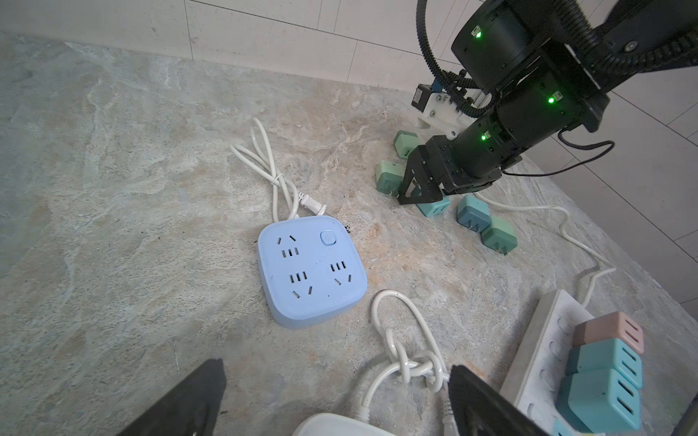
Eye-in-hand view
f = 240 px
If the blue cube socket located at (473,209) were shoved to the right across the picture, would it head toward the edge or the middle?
The edge
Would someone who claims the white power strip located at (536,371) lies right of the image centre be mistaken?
No
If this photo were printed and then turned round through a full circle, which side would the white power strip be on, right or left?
Right
